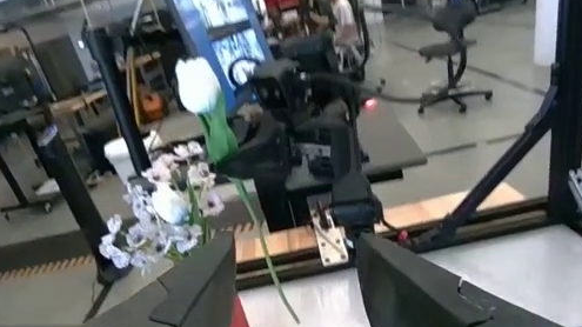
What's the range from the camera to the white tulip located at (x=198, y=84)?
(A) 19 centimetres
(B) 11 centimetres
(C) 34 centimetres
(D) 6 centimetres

(C) 34 centimetres

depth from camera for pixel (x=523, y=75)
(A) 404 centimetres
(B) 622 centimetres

(A) 404 centimetres

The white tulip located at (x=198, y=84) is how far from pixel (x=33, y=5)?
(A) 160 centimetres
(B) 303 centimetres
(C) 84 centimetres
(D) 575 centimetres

(D) 575 centimetres

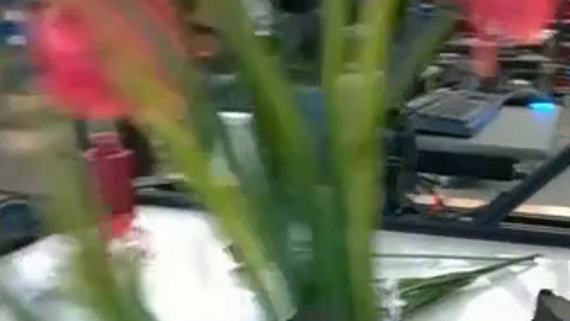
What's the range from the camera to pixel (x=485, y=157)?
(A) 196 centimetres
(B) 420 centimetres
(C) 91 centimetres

(C) 91 centimetres

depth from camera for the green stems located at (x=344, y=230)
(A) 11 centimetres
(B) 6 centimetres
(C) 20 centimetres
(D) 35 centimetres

(A) 11 centimetres

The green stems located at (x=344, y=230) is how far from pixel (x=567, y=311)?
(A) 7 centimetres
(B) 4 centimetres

(B) 4 centimetres

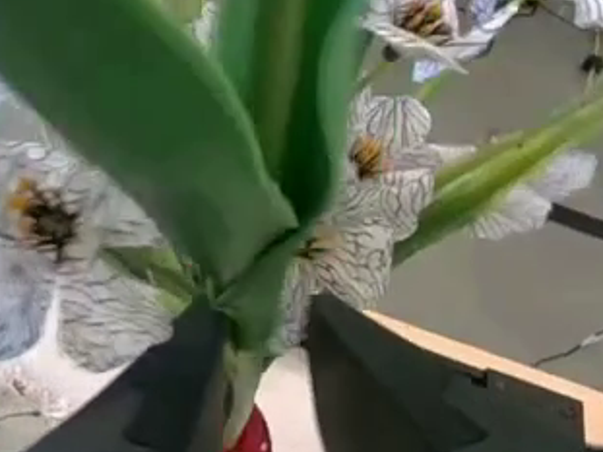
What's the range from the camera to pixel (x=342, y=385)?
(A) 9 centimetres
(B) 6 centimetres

(A) 9 centimetres

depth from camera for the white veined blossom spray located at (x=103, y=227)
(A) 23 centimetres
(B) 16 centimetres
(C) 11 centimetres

(C) 11 centimetres

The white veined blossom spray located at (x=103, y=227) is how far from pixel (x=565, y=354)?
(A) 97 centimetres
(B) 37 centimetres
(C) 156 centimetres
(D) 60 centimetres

(C) 156 centimetres

